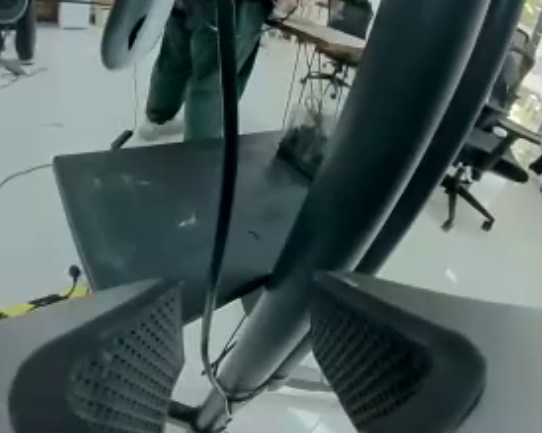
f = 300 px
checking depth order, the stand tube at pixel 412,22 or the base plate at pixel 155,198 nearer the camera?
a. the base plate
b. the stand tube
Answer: b
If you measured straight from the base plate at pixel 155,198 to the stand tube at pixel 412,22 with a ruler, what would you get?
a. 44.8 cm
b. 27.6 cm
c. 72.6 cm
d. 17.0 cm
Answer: b
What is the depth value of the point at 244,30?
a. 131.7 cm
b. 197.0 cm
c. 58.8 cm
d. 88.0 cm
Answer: d
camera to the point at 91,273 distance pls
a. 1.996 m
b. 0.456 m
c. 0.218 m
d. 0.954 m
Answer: c
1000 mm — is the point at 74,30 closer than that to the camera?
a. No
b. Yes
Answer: a
